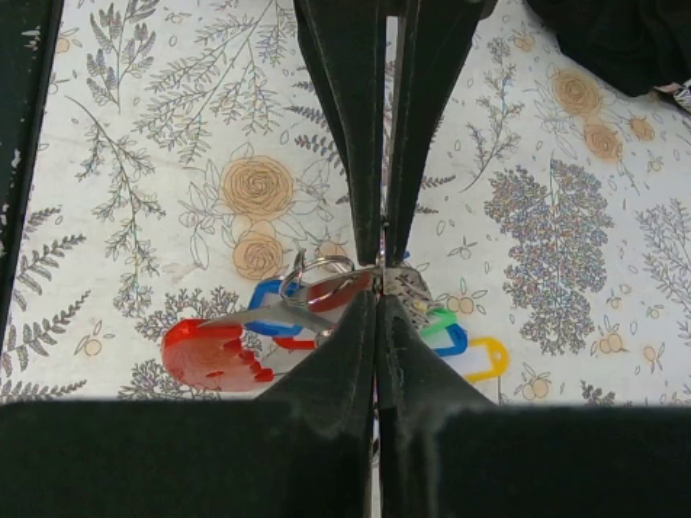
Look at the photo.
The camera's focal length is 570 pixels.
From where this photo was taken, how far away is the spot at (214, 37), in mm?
It's about 344 millimetres away.
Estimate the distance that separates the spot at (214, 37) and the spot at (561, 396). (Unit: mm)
I get 293 millimetres.
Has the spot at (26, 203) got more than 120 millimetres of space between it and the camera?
yes
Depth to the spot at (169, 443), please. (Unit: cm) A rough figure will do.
Somewhere near 3 centimetres.
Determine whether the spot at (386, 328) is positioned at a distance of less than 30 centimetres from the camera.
yes
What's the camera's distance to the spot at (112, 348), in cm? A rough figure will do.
About 28 centimetres from the camera.
